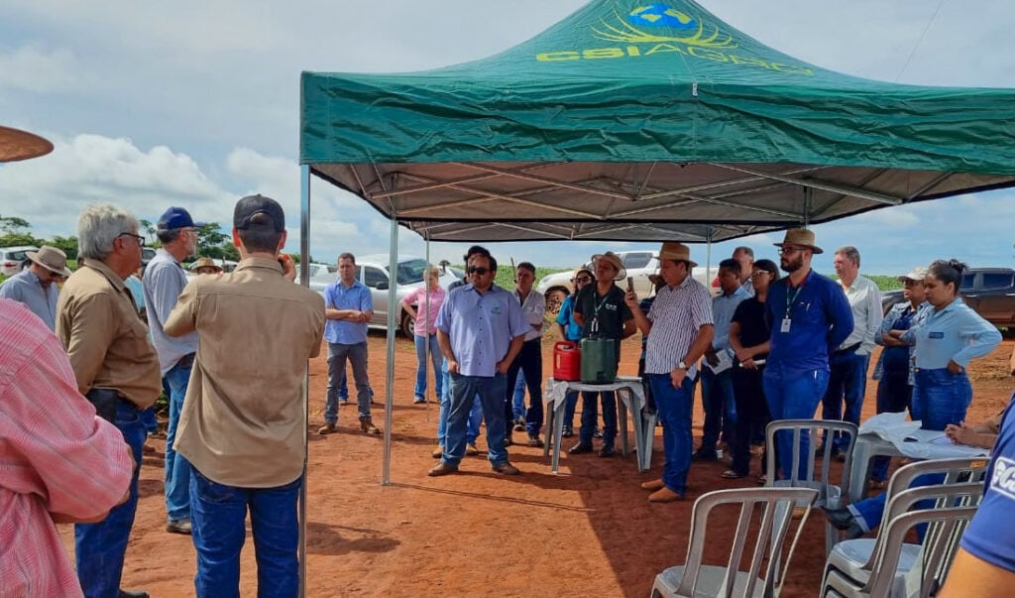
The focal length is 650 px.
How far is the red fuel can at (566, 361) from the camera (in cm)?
567.6
